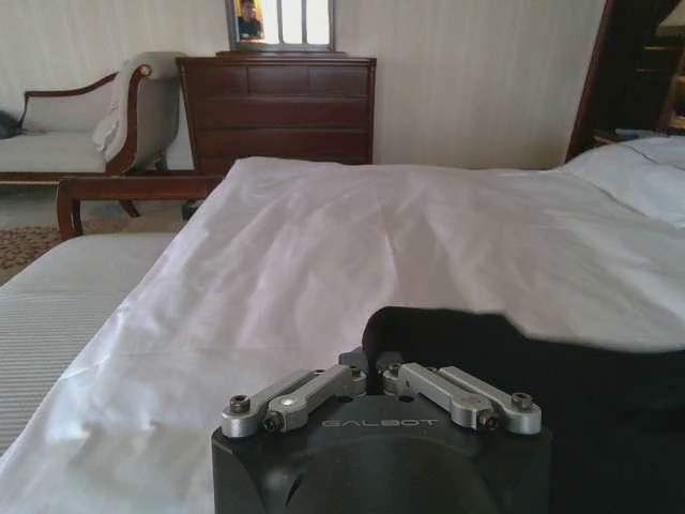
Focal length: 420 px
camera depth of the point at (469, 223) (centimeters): 83
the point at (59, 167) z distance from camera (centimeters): 233
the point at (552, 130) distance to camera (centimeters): 307
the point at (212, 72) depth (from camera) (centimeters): 238
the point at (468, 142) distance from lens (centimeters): 308
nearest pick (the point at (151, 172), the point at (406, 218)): point at (406, 218)
